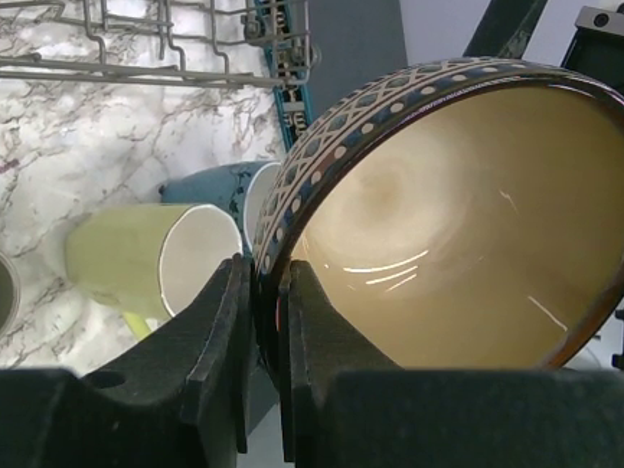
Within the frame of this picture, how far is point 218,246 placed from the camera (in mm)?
409

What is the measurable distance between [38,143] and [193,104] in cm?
16.5

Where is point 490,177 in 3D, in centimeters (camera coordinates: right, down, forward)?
(5.6, -1.8, 17.7)

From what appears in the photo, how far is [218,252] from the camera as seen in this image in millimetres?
413

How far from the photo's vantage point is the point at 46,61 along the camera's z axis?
37.6 centimetres

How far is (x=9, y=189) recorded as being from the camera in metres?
0.371

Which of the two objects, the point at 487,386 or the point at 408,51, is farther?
the point at 408,51

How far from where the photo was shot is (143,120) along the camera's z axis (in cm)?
46.6

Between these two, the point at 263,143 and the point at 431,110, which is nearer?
the point at 431,110

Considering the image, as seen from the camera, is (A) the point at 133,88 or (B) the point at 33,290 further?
(A) the point at 133,88

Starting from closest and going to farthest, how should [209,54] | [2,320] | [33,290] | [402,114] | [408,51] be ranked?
[402,114] → [2,320] → [33,290] → [209,54] → [408,51]

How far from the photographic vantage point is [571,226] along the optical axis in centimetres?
17.3

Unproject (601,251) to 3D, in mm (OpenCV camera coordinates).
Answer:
(86, 5, 170)

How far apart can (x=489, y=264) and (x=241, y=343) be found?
0.408 ft

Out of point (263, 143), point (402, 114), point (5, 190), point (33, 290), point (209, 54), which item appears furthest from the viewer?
point (263, 143)

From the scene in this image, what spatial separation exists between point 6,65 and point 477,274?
32.4 cm

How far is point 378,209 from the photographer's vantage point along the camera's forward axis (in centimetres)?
18.9

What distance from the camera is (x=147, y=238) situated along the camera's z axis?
1.165 feet

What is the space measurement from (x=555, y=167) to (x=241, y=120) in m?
0.449

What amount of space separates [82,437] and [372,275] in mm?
165

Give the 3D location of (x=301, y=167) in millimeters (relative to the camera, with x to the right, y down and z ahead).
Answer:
(-2, -15, 128)

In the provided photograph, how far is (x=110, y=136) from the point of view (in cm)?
43.8

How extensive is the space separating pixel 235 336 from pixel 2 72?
31.6 centimetres
